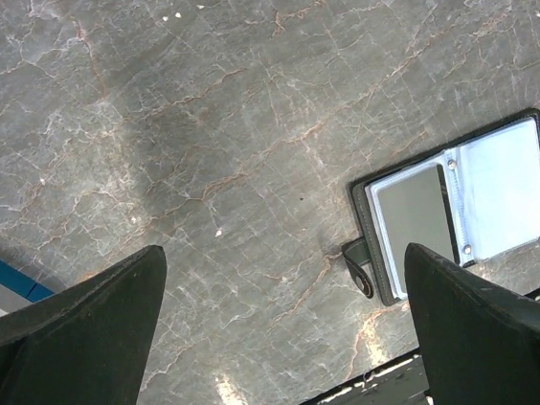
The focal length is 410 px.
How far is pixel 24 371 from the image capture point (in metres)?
0.07

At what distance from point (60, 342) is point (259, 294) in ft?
0.70

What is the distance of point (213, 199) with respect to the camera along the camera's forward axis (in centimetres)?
26.6

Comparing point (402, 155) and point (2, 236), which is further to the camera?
point (402, 155)

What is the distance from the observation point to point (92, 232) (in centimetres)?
25.5

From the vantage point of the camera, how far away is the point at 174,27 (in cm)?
23.4

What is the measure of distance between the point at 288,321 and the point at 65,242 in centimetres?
15.8

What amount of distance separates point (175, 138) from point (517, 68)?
24.5 cm

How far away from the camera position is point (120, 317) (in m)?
0.11

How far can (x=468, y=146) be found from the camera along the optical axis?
287mm

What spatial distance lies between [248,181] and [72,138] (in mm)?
105

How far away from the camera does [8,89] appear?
226mm

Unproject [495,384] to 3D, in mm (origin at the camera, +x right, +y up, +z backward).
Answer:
(46, -37, -81)

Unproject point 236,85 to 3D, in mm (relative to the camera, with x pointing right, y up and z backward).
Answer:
(-20, 70, -250)

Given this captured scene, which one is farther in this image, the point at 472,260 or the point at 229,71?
the point at 472,260

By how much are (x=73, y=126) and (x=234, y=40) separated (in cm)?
10.4

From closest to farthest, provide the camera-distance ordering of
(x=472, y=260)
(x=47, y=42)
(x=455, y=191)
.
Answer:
(x=47, y=42)
(x=455, y=191)
(x=472, y=260)

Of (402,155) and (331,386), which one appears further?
(331,386)

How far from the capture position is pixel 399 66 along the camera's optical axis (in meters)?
0.27

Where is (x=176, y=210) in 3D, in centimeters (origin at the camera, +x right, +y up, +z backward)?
(-5.8, -0.5, -26.3)

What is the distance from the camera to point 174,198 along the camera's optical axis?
0.26 metres

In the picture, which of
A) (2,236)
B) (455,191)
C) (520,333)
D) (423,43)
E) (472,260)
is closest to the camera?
(520,333)

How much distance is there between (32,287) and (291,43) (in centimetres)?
21.3
